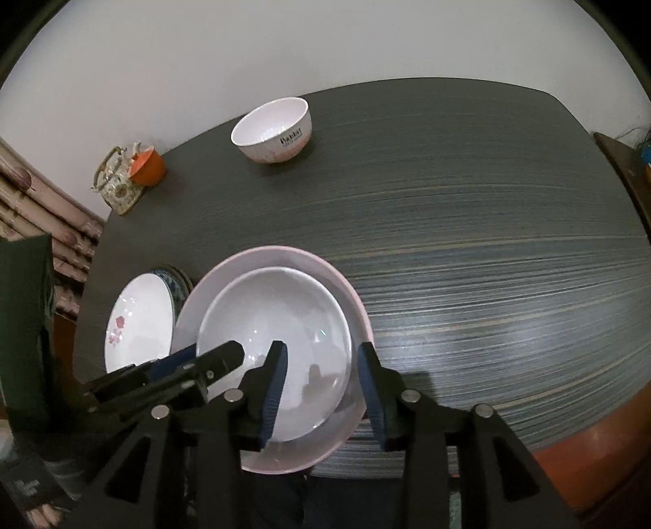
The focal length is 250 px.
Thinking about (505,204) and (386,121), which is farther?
(386,121)

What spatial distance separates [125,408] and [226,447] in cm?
5.0

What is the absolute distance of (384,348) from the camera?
19.5cm

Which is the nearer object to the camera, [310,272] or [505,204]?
[310,272]

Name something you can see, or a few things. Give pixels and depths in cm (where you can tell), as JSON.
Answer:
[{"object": "white bowl", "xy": [280, 325], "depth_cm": 17.8}, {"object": "pink-rimmed bowl", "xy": [358, 309]}]

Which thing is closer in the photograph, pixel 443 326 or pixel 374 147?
pixel 443 326

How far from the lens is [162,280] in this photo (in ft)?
0.847

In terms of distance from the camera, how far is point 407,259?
220 mm

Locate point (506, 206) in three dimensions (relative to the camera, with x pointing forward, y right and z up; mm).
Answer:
(207, 202, 83)

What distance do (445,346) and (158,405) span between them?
0.649ft

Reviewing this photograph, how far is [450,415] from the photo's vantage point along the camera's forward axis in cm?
6.9

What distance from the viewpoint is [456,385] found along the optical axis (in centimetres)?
16.8

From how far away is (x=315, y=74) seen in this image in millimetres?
353

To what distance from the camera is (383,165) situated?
10.67 inches

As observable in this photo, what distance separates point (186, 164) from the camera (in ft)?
1.390

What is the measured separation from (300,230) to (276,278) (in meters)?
0.111

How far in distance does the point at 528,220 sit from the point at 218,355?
0.311 meters

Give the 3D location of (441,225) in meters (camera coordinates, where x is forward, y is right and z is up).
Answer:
(0.222, 0.120, 0.056)
